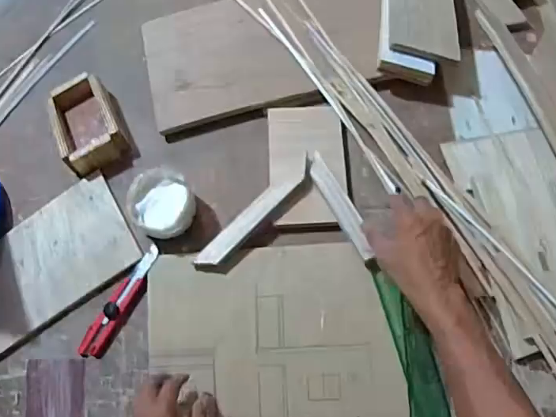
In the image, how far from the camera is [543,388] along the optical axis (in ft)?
1.889

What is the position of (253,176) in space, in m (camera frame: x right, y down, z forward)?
(-0.034, -0.045, 0.684)

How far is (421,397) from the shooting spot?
569 millimetres

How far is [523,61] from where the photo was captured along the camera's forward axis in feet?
2.363

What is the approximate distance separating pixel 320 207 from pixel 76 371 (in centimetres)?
40.5

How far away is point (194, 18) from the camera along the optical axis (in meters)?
0.762

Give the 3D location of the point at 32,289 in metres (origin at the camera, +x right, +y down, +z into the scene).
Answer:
(-0.358, 0.106, 0.638)

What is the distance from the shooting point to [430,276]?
479 mm

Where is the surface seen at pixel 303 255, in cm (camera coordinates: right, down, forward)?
(3.3, 6.1, 63.3)

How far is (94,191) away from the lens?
0.686 meters

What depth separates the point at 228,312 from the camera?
2.015 ft

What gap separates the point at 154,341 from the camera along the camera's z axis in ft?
2.006

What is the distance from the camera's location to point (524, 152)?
671mm
